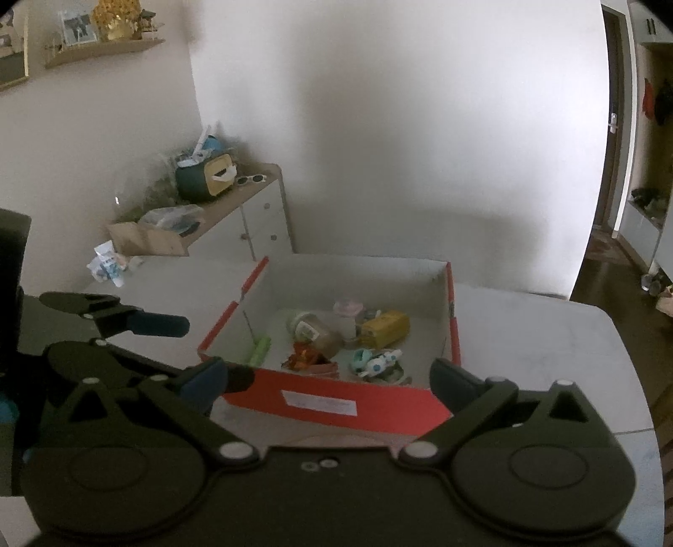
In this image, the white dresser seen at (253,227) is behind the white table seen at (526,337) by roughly 63.4 centimetres.
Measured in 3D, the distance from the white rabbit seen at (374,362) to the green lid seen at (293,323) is 14.1 centimetres.
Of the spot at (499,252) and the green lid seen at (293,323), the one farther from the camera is the spot at (499,252).
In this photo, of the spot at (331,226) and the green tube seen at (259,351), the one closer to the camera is the green tube seen at (259,351).
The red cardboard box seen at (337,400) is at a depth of 29.2 centimetres.
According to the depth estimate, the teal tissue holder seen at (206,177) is 91.2 centimetres from the camera.
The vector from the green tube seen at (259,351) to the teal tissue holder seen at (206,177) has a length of 71.9 centimetres.
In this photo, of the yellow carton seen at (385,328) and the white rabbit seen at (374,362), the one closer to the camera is the white rabbit.
